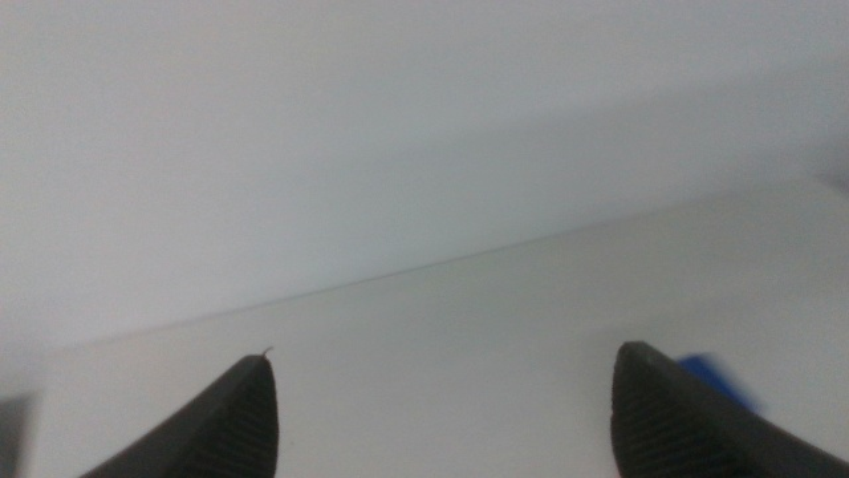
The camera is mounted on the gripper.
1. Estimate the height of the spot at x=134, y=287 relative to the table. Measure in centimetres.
7.0 cm
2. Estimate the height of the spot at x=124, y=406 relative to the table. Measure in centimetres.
0.0 cm
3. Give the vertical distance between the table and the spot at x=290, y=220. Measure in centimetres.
11.1 cm
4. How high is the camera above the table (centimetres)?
48.4 cm
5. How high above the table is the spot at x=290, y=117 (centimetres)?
22.7 cm
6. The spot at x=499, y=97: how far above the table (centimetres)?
20.8 cm
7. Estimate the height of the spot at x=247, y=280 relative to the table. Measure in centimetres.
4.4 cm
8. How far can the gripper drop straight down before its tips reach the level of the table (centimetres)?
38.5 cm
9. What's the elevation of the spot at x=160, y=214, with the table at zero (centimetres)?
15.0 cm
